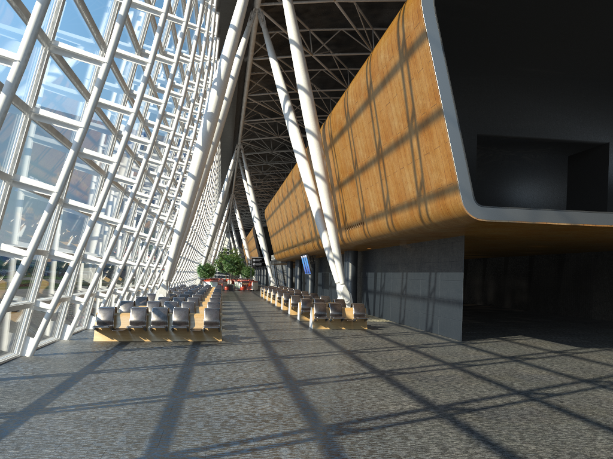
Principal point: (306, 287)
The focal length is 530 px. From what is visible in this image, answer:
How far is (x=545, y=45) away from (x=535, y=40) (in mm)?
517

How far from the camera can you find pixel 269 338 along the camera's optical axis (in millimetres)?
14853

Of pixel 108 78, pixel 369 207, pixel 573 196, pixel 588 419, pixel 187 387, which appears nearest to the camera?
pixel 588 419

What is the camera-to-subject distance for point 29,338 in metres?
11.0

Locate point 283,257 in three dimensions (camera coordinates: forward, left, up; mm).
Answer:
(44796, 1956, 2450)

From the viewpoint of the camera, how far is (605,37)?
14.5 m

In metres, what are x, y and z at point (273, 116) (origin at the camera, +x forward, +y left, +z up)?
(51.69, 3.25, 16.66)

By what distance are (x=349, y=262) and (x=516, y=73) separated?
1148 centimetres

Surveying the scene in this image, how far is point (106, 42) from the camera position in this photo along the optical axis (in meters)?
11.1

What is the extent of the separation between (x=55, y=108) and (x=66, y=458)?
6913 mm

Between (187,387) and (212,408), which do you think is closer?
(212,408)

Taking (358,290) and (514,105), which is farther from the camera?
(358,290)

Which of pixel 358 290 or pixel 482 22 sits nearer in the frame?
pixel 482 22

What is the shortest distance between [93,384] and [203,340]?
220 inches

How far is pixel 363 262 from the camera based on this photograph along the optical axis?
25713mm

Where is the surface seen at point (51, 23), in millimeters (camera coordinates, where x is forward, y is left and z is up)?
(8358, 4034, 4183)

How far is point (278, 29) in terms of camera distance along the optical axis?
1287 inches

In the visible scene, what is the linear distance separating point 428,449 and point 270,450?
1.68 m

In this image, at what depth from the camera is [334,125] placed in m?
19.3

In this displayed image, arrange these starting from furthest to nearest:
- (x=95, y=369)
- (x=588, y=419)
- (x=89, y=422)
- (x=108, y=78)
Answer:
(x=108, y=78), (x=95, y=369), (x=588, y=419), (x=89, y=422)

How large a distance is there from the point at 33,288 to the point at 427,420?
8491 mm

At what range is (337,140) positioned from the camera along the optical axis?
63.7ft

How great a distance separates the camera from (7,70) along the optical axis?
7.43 m
